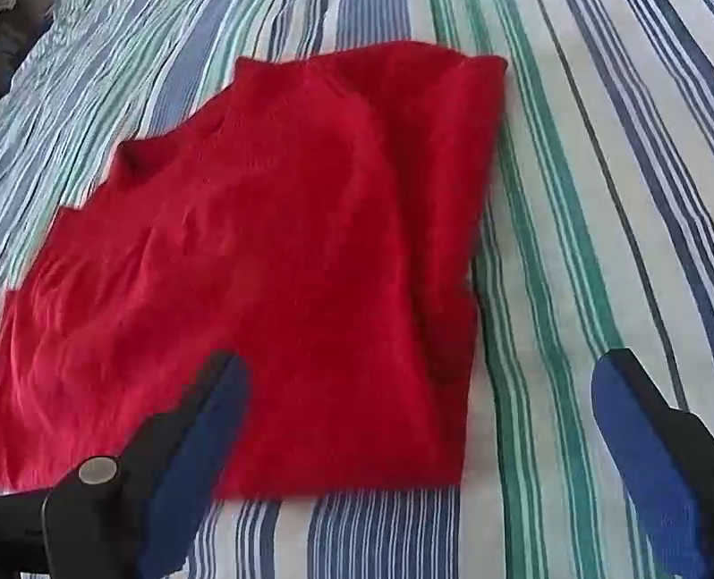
Is point <623, 415> nearer to the point the photo was taken from than point <58, 146>?
yes
In this photo, does point <171, 396> lie less than 6 inches from the point the shot was taken from?
no
Let me know whether the red garment located at <268, 278> is farther from the camera than 4.5 inches.
yes
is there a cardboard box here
no
